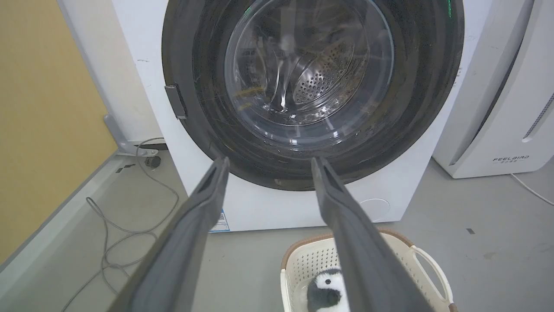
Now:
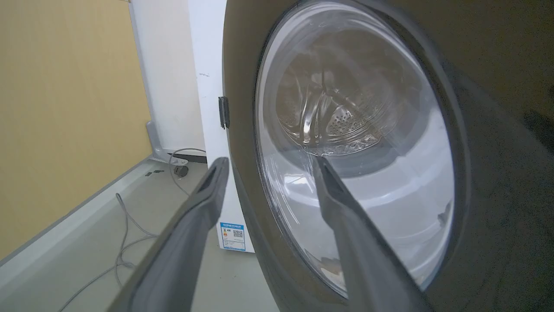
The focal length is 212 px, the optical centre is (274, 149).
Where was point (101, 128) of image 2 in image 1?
[52, 132]
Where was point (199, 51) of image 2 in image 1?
[131, 34]
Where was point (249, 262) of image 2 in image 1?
[235, 241]
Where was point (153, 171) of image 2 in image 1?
[123, 167]
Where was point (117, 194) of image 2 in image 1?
[87, 198]
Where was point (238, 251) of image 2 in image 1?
[222, 232]
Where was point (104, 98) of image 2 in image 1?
[47, 98]
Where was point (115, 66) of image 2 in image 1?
[51, 59]
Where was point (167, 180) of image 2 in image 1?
[140, 174]
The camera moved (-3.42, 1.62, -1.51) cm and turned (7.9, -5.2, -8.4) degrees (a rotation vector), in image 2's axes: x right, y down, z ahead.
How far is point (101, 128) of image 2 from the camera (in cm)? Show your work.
In image 1: (52, 132)
Lens distortion: too large to triangulate
Depth by eye ≈ 81.0 cm
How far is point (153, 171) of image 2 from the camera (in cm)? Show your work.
In image 1: (123, 167)
Lens distortion: small
Corrected for the turn = (123, 167) rotated by (-7.9, 5.2, 8.4) degrees = (145, 175)
Disparity in x = 145 - 153 = -8 px, too small to triangulate
Depth by eye ≈ 110.0 cm
